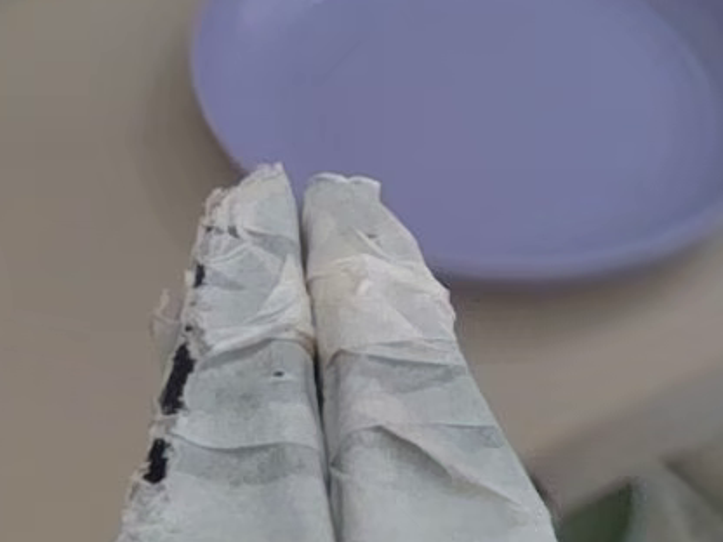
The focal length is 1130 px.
need distance the point at <126, 231> to the point at <110, 325>
In metres, please.
Approximately 0.039m

Can you tell how far the point at <676, 426> is from the camera in metres?
Approximately 0.365m

Measure the straight-line distance from the point at <676, 426> to the point at <343, 132>. In metres, please.
Approximately 0.145m

What's the depth of the point at <666, 270> in this frame in metres?
Approximately 0.378m

camera to the point at <110, 325> distance pls
In metres, please.
Approximately 0.346m

The point at <666, 270> is how far from the point at <572, 369> in metres?
Approximately 0.054m

